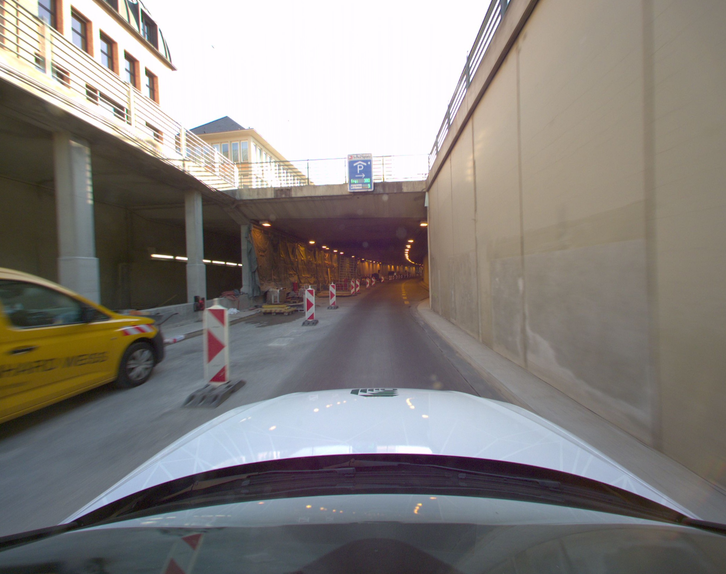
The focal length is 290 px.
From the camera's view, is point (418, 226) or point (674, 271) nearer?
point (674, 271)

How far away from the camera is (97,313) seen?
3694 millimetres

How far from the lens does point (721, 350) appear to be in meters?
1.79

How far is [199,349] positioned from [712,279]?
766 centimetres

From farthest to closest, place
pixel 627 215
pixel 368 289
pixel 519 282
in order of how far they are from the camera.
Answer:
pixel 368 289
pixel 519 282
pixel 627 215

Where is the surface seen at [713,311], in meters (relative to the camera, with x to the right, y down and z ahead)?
(2.30, 0.16, 1.82)

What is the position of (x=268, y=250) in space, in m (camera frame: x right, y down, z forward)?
(-5.51, -2.10, 16.90)

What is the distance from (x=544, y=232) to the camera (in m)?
3.62

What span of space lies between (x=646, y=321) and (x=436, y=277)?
27.8ft

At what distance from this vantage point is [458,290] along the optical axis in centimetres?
779

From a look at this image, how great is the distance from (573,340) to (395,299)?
49.2 ft

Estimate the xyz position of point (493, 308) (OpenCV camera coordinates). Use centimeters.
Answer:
(248, 40, 538)

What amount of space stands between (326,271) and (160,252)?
17.8 meters

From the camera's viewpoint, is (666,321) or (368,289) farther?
(368,289)

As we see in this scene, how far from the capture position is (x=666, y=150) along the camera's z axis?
2.05m

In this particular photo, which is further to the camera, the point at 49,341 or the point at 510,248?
the point at 510,248

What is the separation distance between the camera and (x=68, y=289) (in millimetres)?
3538

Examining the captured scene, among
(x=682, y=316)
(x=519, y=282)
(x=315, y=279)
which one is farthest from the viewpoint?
(x=315, y=279)

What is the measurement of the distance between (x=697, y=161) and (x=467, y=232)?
4.87 metres

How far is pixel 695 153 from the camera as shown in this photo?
1856mm

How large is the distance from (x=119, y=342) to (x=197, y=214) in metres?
7.97

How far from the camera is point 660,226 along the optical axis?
6.97 ft

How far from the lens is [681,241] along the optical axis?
1981mm
